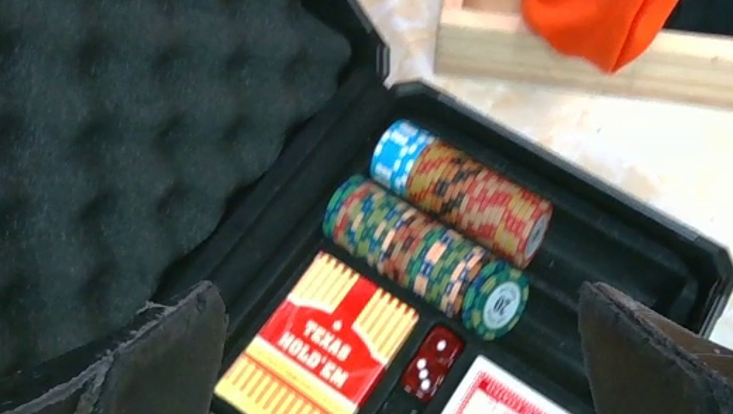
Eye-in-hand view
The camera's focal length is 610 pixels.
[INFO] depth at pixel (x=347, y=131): 34.3 cm
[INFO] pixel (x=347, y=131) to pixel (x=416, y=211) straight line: 5.9 cm
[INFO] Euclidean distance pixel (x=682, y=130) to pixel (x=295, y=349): 29.2 cm
